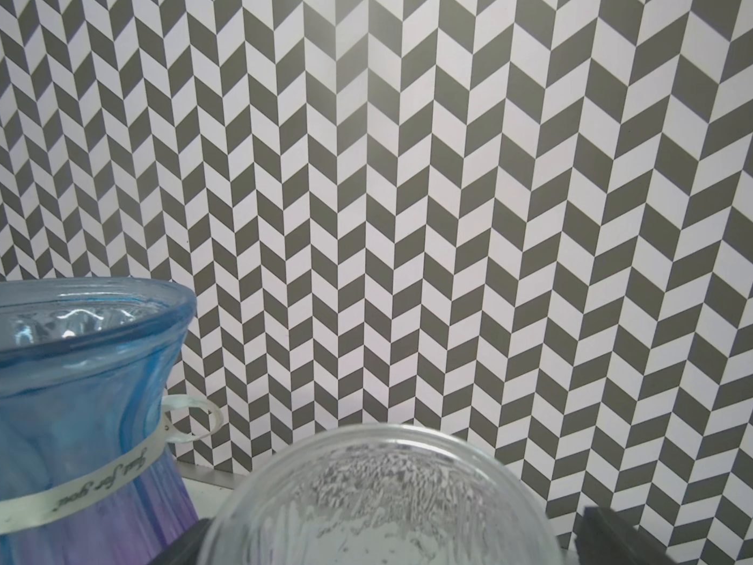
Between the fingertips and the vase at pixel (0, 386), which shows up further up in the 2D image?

the vase at pixel (0, 386)

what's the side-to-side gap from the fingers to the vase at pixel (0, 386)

9 centimeters left

